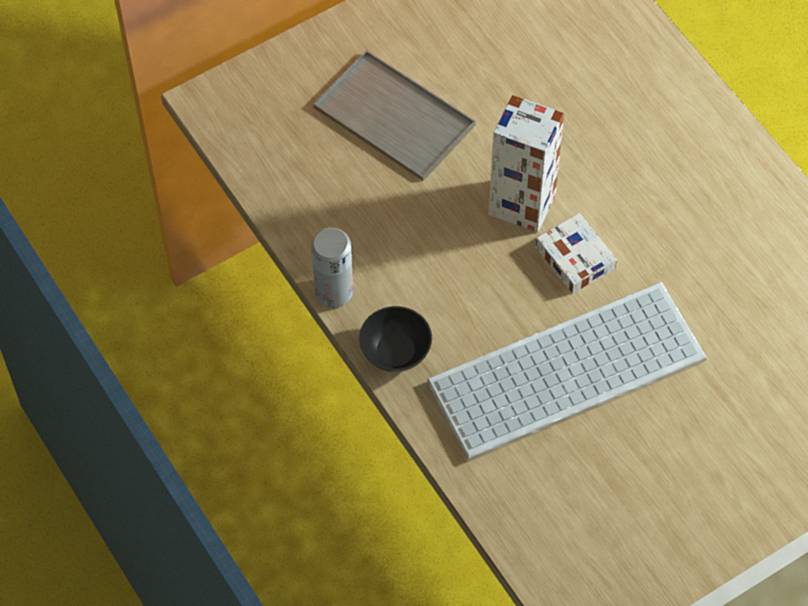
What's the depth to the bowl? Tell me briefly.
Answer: I'd estimate 294 cm.
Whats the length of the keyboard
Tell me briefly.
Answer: Best guess, 36 cm.
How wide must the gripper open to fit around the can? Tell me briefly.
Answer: Best guess: 5 cm.
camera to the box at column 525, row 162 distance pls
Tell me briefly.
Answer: That's 288 cm.
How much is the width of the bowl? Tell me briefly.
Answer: Looks like 9 cm.
